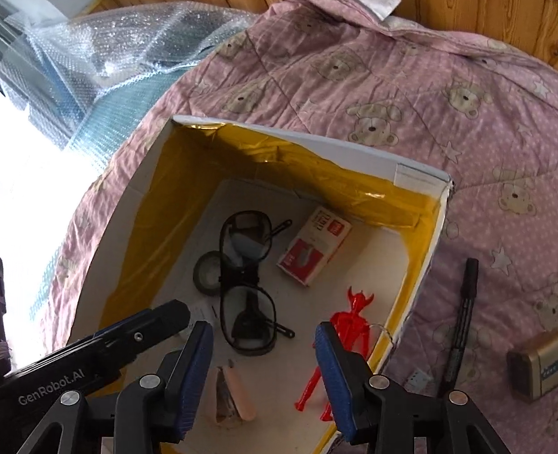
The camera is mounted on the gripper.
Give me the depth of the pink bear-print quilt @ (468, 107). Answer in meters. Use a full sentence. The pink bear-print quilt @ (468, 107) lies at roughly 0.246 m from the camera.
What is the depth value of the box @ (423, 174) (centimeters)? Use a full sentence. From the viewpoint of this photo, the box @ (423, 174) is 13.7 cm away.
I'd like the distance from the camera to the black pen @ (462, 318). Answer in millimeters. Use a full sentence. From where the picture was taken, the black pen @ (462, 318) is about 191 mm away.
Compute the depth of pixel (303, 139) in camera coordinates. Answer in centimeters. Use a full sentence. From the viewpoint of this photo, pixel (303, 139) is 16.8 cm away.
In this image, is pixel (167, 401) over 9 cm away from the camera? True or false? False.
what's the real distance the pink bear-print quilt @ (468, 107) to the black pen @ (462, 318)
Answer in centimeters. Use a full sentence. Measured in 3D, the distance from the pink bear-print quilt @ (468, 107) to the black pen @ (462, 318) is 23.3 cm.
